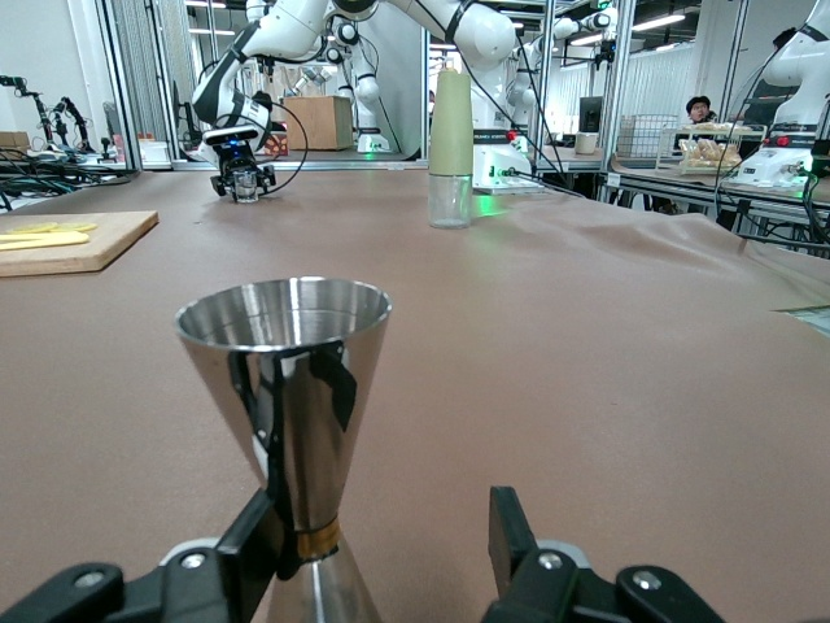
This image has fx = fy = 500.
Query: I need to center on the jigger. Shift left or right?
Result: Left
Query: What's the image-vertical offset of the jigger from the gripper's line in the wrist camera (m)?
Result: Up by 0.061m
